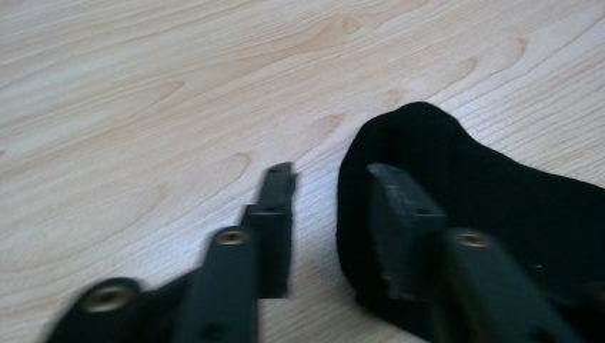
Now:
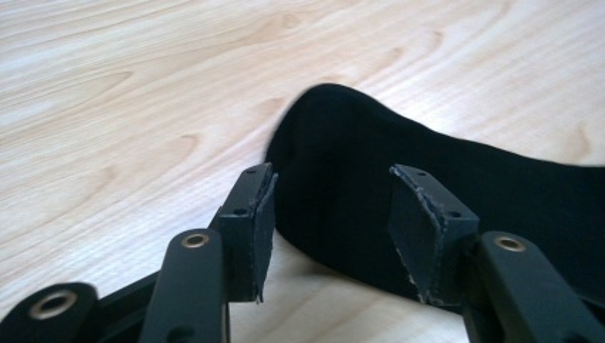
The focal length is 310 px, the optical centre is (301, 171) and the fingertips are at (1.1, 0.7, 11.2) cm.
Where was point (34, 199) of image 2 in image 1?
[90, 215]
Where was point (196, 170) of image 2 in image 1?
[249, 193]
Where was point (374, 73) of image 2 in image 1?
[446, 87]
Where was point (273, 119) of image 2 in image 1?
[332, 138]
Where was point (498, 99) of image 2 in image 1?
[597, 121]
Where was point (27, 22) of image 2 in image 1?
[87, 27]
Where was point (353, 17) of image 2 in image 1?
[421, 21]
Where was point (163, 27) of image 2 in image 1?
[216, 33]
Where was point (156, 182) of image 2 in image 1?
[207, 204]
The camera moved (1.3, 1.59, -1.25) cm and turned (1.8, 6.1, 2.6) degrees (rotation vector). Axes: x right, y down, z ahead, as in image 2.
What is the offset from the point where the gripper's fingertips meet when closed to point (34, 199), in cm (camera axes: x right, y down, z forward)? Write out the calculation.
Same point in image 1: (90, 215)
Lens distortion: small
Without the rotation = (90, 215) rotated by (-1.8, -6.1, -2.6) degrees = (39, 240)
Parallax in y = 240 − 199 = 41 px
Pixels from centre = 240 − 171 = 69 px
Depth = (focal length × move down − pixels from centre × move ahead) ÷ parallax = (310 × 1.59 − 69 × (-1.25)) ÷ 41 = (492.9 − (-86.25)) ÷ 41 = 579.15 ÷ 41 = 14.1 cm
Right of the camera ≈ -12.3 cm
Down from the camera ≈ 1.3 cm
Offset = (right, down, depth) − fingertips = (-12.3, 1.3, 14.1) − (1.1, 0.7, 11.2) = (-13.4, 0.6, 2.9) cm
If I closed now, would that point be between the fingertips? no
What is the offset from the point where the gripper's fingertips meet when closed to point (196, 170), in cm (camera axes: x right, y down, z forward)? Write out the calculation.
Same point in image 1: (249, 193)
Lens distortion: small
Without the rotation = (249, 193) rotated by (-1.8, -6.1, -2.6) degrees = (215, 207)
Parallax in y = 207 − 170 = 37 px
Pixels from centre = 207 − 171 = 36 px
Depth = (focal length × move down − pixels from centre × move ahead) ÷ parallax = (310 × 1.59 − 36 × (-1.25)) ÷ 37 = (492.9 − (-45)) ÷ 37 = 537.9 ÷ 37 = 14.5 cm
Right of the camera = (x − centre x) × depth ÷ focal length = (196 − 301) × 14.5 ÷ 310 = -4.9 cm
Down from the camera = (y − centre y) × depth ÷ focal length = (170 − 171) × 14.5 ÷ 310 = 0.0 cm
Offset = (right, down, depth) − fingertips = (-4.9, 0.0, 14.5) − (1.1, 0.7, 11.2) = (-6.0, -0.7, 3.3) cm
If I closed now, would that point be between the fingertips? no
